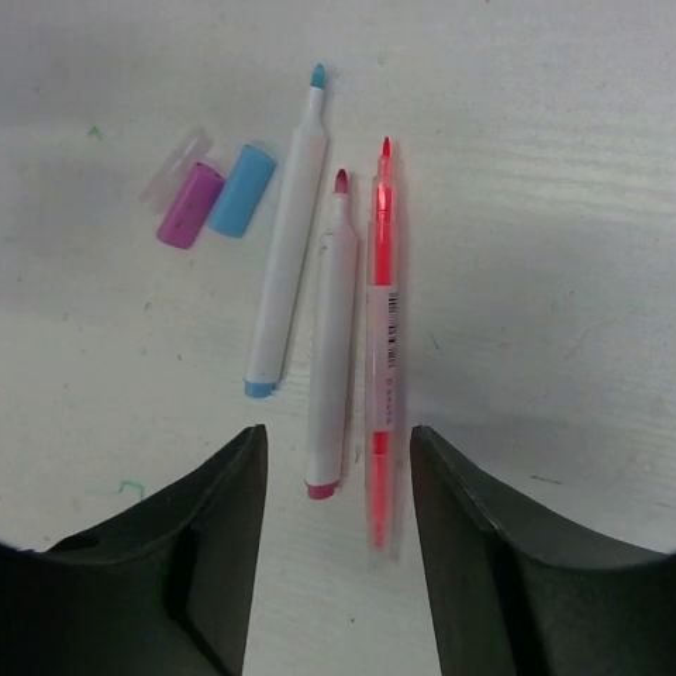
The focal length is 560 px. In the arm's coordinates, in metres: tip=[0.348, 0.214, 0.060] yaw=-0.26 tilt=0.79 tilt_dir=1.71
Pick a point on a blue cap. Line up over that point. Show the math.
Blue cap: pixel (242, 190)
Spot straight below the gripper: (385, 380)
Gap right in the picture ≈ -0.048 m
Gap up in the picture ≈ 0.064 m
Picture right, in the arm's axes = (cos(yaw), sin(yaw)) = (cos(-0.26), sin(-0.26)) = (0.966, -0.257)
Picture up, in the arm's axes = (-sin(yaw), cos(yaw)) = (0.257, 0.966)
Move = gap right × picture right + gap up × picture up = -0.048 × (0.966, -0.257) + 0.064 × (0.257, 0.966) = (-0.030, 0.074) m
Target = tip + move = (0.348, 0.214) + (-0.030, 0.074) = (0.318, 0.288) m
Length of the move = √((-0.030)² + 0.074²) = 0.080 m
Lined up before moving (within 0.02 m)? 0.080 ≥ 0.02, so no
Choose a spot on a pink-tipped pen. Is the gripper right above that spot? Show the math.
Pink-tipped pen: pixel (333, 338)
Spot straight below the gripper: (385, 380)
Gap right in the picture ≈ -0.016 m
Gap up in the picture ≈ 0.015 m
Picture right, in the arm's axes = (cos(yaw), sin(yaw)) = (cos(-0.26), sin(-0.26)) = (0.966, -0.257)
Picture up, in the arm's axes = (-sin(yaw), cos(yaw)) = (0.257, 0.966)
Move = gap right × picture right + gap up × picture up = -0.016 × (0.966, -0.257) + 0.015 × (0.257, 0.966) = (-0.012, 0.019) m
Target = tip + move = (0.348, 0.214) + (-0.012, 0.019) = (0.336, 0.233) m
Length of the move = √((-0.012)² + 0.019²) = 0.022 m
Lined up (within 0.02 m)? 0.022 ≥ 0.02, so no
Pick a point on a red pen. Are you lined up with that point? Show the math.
Red pen: pixel (380, 324)
Spot straight below the gripper: (385, 380)
Gap right in the picture ≈ -0.002 m
Gap up in the picture ≈ 0.019 m
Picture right, in the arm's axes = (cos(yaw), sin(yaw)) = (cos(-0.26), sin(-0.26)) = (0.966, -0.257)
Picture up, in the arm's axes = (-sin(yaw), cos(yaw)) = (0.257, 0.966)
Move = gap right × picture right + gap up × picture up = -0.002 × (0.966, -0.257) + 0.019 × (0.257, 0.966) = (0.003, 0.019) m
Target = tip + move = (0.348, 0.214) + (0.003, 0.019) = (0.351, 0.233) m
Length of the move = √(0.003² + 0.019²) = 0.019 m
Lined up (within 0.02 m)? 0.019 < 0.02, so yes
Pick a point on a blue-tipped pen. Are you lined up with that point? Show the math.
Blue-tipped pen: pixel (288, 240)
Spot straight below the gripper: (385, 380)
Gap right in the picture ≈ -0.031 m
Gap up in the picture ≈ 0.048 m
Picture right, in the arm's axes = (cos(yaw), sin(yaw)) = (cos(-0.26), sin(-0.26)) = (0.966, -0.257)
Picture up, in the arm's axes = (-sin(yaw), cos(yaw)) = (0.257, 0.966)
Move = gap right × picture right + gap up × picture up = -0.031 × (0.966, -0.257) + 0.048 × (0.257, 0.966) = (-0.018, 0.054) m
Target = tip + move = (0.348, 0.214) + (-0.018, 0.054) = (0.330, 0.268) m
Length of the move = √((-0.018)² + 0.054²) = 0.057 m
Lined up (within 0.02 m)? 0.057 ≥ 0.02, so no
